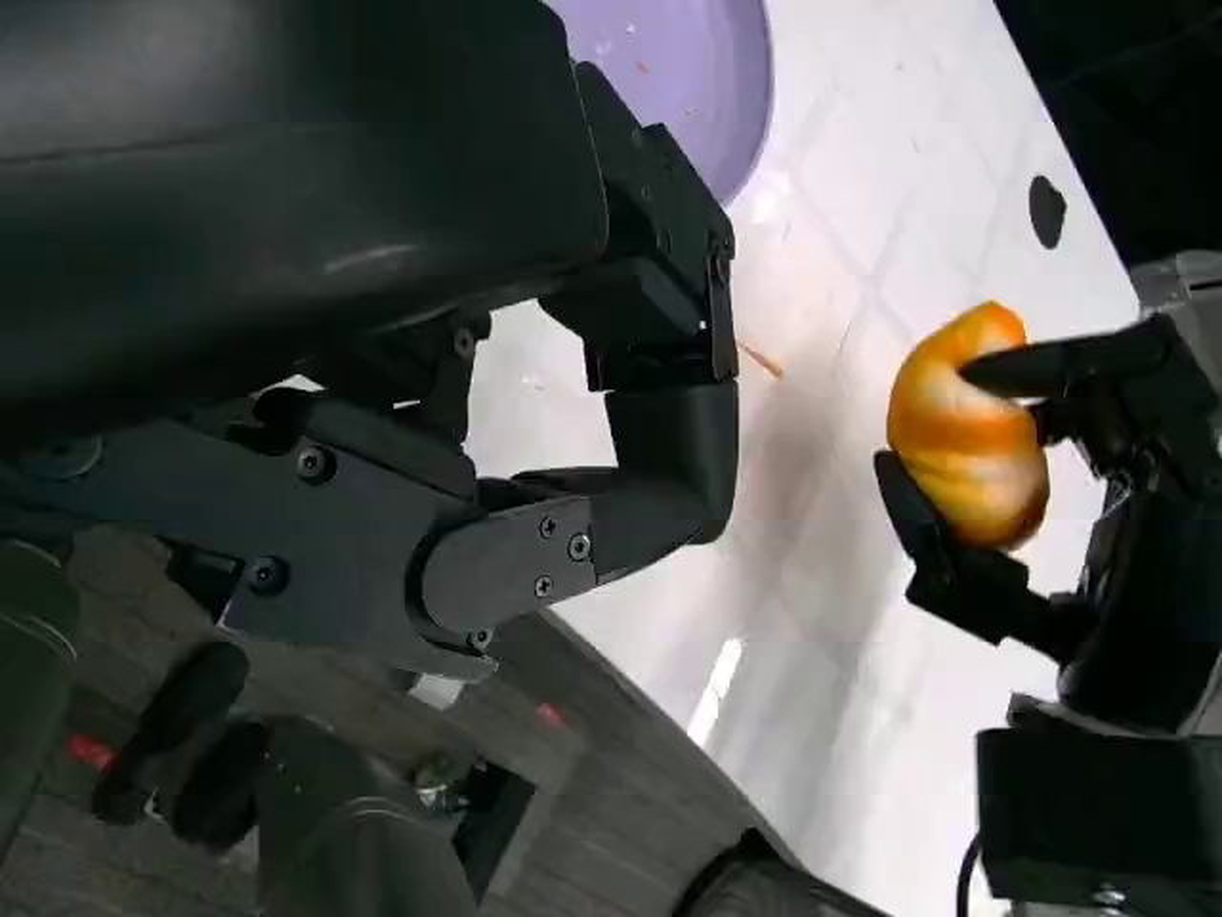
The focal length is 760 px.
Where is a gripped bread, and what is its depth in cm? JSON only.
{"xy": [965, 449], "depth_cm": 26.3}
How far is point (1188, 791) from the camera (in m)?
0.201
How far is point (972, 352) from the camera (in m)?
0.265
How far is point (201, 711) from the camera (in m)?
0.811
